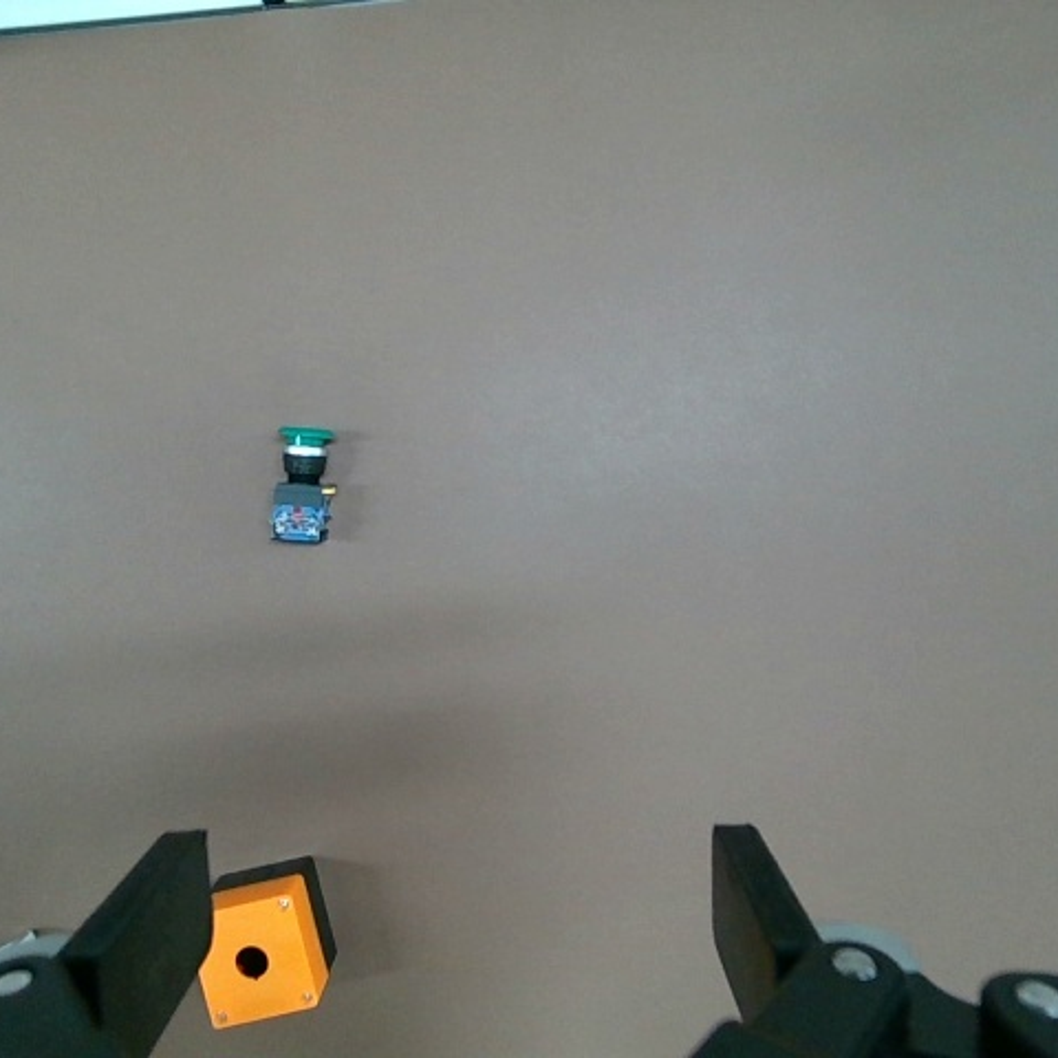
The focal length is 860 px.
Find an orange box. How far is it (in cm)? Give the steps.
Pixel: (272, 957)
Opposite edges: (246, 870), (279, 1014)
Size in pixels = √((279 − 246)² + (1014 − 870)²) = 148 px
Actual size ≈ 9.8 cm
Depth = focal length × actual size / size in pixels = 860 × 9.8 / 148 = 56.9 cm
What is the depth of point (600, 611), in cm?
61.2
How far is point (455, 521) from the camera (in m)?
0.608
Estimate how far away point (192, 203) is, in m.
0.595
